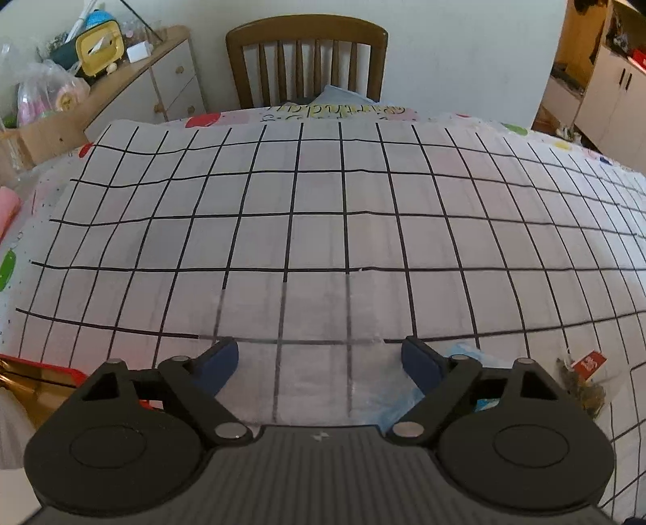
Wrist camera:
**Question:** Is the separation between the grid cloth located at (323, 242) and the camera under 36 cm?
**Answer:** Yes.

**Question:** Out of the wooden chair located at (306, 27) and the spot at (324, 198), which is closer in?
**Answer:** The spot at (324, 198).

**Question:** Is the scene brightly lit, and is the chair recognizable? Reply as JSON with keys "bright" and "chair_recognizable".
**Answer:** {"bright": true, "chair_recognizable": true}

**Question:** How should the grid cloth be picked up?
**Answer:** pinch a loose edge and lift gently

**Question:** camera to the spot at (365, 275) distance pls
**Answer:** 18.7 cm.

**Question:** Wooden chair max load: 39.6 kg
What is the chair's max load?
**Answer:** 39.6 kg

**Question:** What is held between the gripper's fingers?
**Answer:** nothing clearly visible

